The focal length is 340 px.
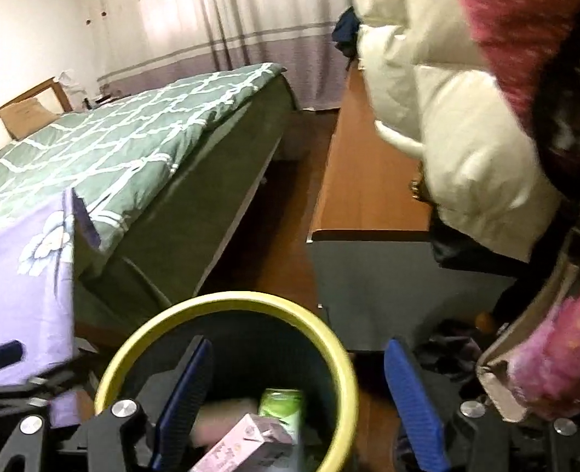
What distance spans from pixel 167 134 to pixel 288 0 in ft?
6.275

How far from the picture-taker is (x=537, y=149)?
0.126 meters

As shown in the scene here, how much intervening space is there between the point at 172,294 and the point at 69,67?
118.91 inches

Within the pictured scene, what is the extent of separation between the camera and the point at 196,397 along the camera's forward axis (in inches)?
3.67

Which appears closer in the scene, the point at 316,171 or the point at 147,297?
the point at 147,297

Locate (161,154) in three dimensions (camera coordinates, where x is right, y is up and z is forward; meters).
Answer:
(-0.394, 0.255, 0.967)

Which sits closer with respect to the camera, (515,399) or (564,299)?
(564,299)

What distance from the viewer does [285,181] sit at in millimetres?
1937

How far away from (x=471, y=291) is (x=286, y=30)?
8.345ft

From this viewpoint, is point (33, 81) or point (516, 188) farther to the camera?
point (33, 81)

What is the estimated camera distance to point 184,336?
1.057ft

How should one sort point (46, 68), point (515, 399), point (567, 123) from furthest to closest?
1. point (46, 68)
2. point (515, 399)
3. point (567, 123)

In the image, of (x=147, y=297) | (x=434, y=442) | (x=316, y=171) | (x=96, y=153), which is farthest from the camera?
(x=316, y=171)

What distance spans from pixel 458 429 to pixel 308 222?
1542mm

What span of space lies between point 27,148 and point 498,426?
262.7cm

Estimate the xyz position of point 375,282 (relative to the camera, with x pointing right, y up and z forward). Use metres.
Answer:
(0.162, -0.087, 0.620)

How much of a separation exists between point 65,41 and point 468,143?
3.645 m

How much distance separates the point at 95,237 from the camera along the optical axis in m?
0.567

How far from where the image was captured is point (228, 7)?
91.77 inches

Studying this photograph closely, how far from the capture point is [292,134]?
8.058 ft

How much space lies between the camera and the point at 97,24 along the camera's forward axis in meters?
2.481

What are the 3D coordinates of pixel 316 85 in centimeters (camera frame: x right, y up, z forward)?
(20.8, 123.1, 256.7)

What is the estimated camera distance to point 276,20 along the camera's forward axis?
2.330m
